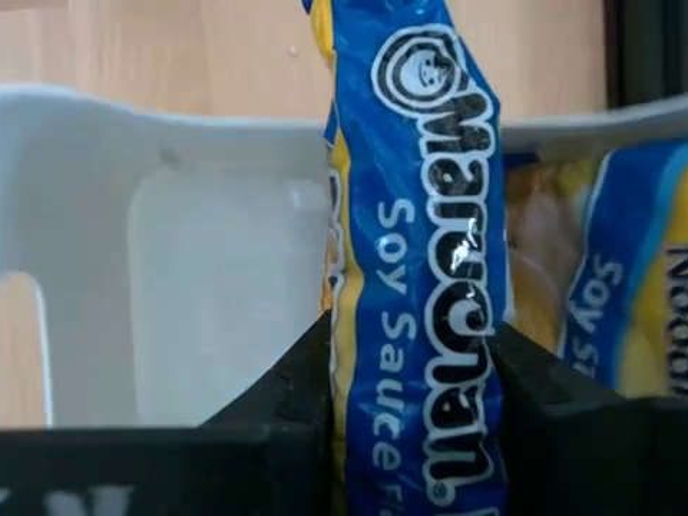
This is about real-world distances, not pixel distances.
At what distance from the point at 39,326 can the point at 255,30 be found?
0.125m

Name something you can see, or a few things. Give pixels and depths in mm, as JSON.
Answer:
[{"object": "blue soy sauce packet", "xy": [414, 228], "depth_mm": 67}]

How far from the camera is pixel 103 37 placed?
157 mm

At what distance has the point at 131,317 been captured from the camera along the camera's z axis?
160 millimetres

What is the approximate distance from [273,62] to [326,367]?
12.2cm

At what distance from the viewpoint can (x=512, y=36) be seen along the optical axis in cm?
16.5

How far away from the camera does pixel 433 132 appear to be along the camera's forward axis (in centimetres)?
6.9

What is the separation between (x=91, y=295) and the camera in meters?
0.159

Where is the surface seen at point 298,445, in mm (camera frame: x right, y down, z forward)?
(-4, 18, 46)

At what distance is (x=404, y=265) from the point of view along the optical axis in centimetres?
6.7

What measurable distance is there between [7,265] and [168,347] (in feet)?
0.195

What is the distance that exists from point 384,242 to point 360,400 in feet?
0.074

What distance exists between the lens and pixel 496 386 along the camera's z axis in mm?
69

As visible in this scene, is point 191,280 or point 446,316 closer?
point 446,316

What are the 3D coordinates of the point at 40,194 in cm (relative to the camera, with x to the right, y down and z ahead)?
(-10.1, -2.1, 15.3)

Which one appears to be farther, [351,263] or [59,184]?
[59,184]

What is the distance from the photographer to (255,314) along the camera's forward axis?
0.536 feet

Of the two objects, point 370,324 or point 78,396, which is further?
point 78,396
